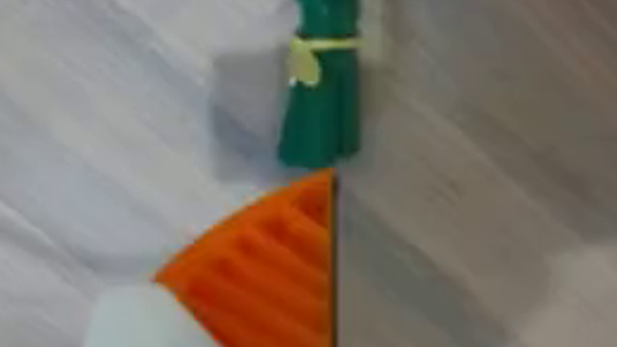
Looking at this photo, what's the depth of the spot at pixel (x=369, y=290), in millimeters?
roughly 336 mm

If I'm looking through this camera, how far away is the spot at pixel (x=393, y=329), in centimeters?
roughly 33.8 cm

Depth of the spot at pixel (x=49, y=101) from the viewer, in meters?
roughly 0.324 m

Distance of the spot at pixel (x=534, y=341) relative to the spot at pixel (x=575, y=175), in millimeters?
roughly 67 mm

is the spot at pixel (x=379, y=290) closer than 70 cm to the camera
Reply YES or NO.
YES

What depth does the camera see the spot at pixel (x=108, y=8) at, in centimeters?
roughly 31.8 cm

